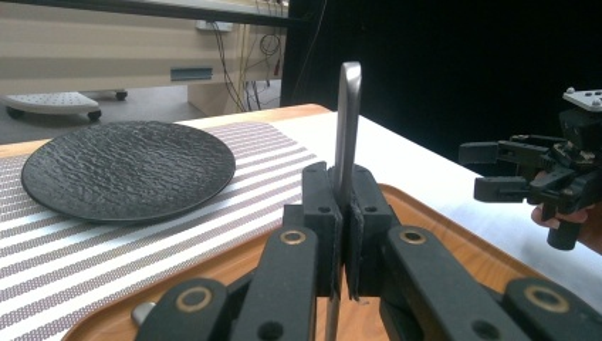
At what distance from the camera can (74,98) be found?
63.29 inches

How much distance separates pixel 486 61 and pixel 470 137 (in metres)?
0.244

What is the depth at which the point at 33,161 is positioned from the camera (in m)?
0.308

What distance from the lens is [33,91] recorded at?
3.730ft

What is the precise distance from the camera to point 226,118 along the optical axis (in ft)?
1.911

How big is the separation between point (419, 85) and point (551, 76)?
1.326 feet

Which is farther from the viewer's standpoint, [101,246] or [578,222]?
[578,222]

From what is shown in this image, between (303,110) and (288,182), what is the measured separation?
318 millimetres

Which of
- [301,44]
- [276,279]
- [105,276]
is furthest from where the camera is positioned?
[301,44]

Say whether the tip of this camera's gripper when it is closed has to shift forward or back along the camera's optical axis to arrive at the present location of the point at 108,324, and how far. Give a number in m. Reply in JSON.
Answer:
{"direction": "forward", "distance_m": 0.093}

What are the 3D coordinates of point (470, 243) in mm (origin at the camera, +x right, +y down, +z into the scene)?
(197, 85, 357)

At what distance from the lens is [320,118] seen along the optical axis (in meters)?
0.627

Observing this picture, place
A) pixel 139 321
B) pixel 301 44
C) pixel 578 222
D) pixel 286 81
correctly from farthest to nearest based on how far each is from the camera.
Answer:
pixel 286 81 → pixel 301 44 → pixel 578 222 → pixel 139 321

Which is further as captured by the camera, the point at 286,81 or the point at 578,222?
the point at 286,81

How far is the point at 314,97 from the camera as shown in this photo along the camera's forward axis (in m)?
1.578

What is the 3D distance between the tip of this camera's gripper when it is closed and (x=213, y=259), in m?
0.183

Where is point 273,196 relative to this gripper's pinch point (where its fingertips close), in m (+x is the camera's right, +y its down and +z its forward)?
(-0.044, 0.024, 0.257)

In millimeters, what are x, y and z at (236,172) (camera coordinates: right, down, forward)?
(-85, 3, 400)

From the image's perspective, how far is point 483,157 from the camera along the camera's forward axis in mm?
362

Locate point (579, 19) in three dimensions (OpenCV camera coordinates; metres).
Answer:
(0.727, -0.395, 0.803)

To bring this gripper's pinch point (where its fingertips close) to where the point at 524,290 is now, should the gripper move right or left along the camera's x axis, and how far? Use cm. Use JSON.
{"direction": "right", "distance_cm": 3.3}

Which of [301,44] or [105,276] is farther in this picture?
[301,44]

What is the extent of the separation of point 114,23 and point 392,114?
3.802 ft

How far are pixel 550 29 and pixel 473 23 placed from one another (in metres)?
0.219

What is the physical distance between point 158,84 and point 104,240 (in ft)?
4.392

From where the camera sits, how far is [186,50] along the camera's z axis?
1.423m

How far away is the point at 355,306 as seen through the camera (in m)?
0.256
